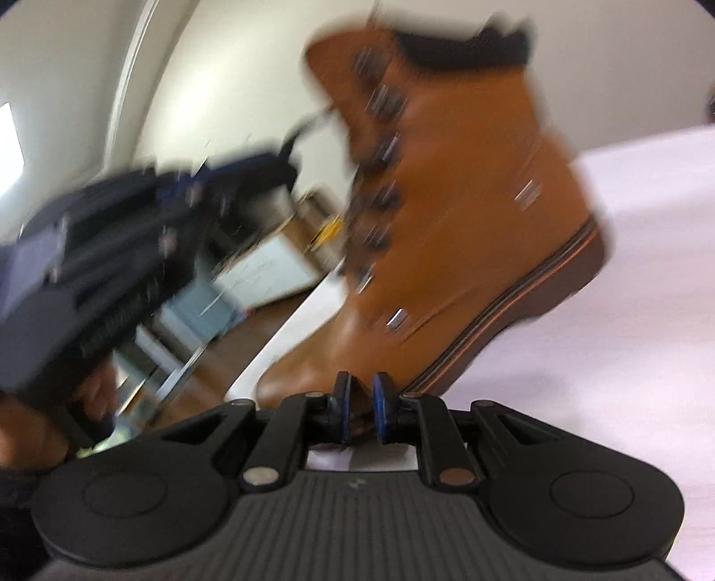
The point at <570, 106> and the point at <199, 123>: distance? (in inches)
They're about 112.1 in apart.
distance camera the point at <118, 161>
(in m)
Its depth is about 3.274 m.
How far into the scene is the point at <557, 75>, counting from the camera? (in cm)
The camera is 111.8 cm from the point at <557, 75>.
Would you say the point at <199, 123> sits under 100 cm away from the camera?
no
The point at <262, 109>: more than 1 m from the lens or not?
yes
